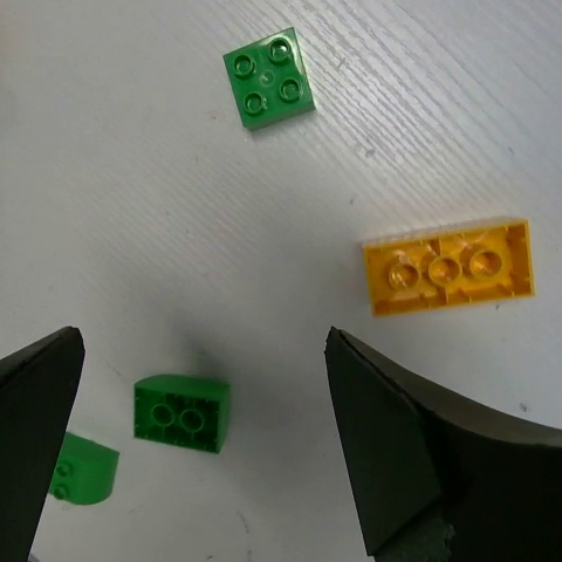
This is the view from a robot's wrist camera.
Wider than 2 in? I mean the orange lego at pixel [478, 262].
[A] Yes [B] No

B

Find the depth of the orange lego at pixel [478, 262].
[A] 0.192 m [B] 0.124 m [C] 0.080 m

A

